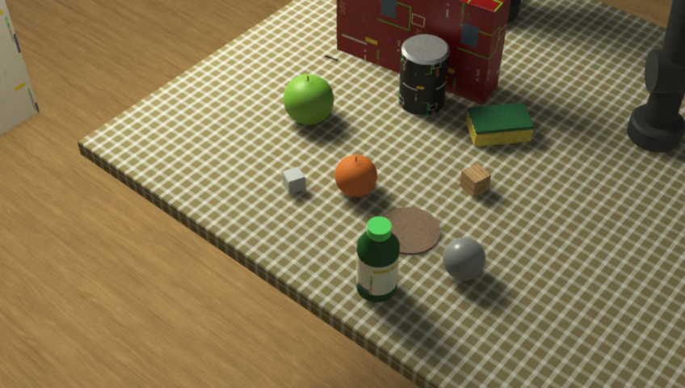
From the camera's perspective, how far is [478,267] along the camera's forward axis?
1178mm

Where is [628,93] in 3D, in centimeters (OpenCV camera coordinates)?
(46.5, -16.4, 148.1)

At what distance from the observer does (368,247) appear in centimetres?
112.4

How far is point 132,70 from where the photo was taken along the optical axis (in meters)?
2.711

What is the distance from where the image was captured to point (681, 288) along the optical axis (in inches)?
47.25

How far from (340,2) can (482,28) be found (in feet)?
0.840

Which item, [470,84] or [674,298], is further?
[470,84]

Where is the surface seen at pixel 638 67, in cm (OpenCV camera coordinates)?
(49.7, -21.2, 152.8)

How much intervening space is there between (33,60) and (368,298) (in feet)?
6.288

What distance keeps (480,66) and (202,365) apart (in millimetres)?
967

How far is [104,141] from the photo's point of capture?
1400mm

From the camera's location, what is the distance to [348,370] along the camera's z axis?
198.2 centimetres

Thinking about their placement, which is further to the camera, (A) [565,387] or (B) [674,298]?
(B) [674,298]

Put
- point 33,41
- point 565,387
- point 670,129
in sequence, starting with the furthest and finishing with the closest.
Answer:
point 33,41 > point 670,129 > point 565,387

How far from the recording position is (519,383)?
109.9 cm

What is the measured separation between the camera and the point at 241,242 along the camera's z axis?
1256 mm

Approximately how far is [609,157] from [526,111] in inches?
5.62
